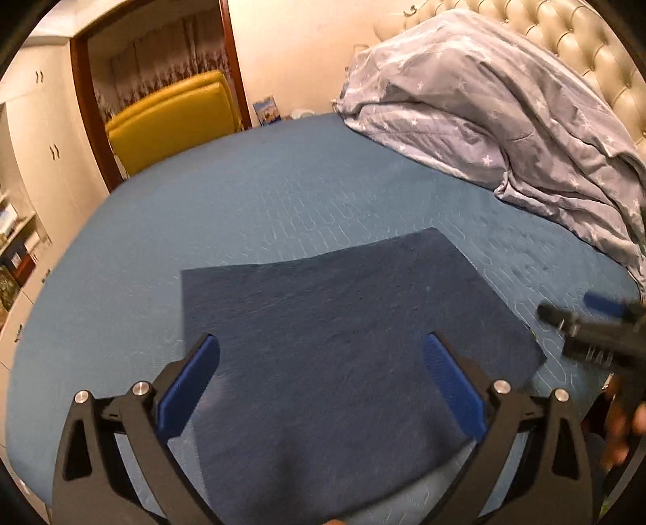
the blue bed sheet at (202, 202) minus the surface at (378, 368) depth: 15.4 inches.
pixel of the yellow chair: (169, 121)
